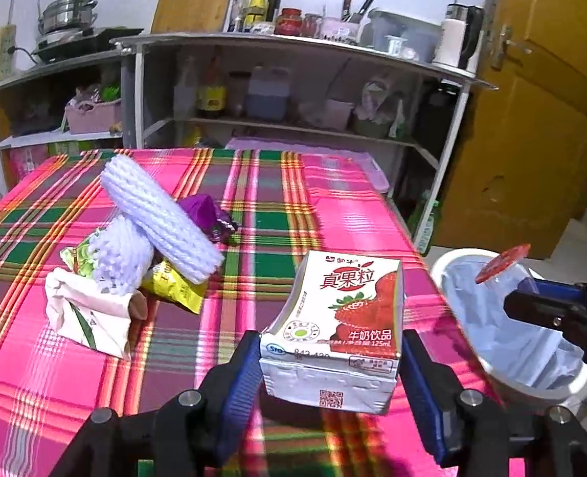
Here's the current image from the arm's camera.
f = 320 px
Estimate the true distance between point (551, 412) and point (509, 35).
Answer: 1250 millimeters.
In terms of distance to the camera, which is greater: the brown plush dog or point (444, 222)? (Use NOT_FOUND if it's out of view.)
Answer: NOT_FOUND
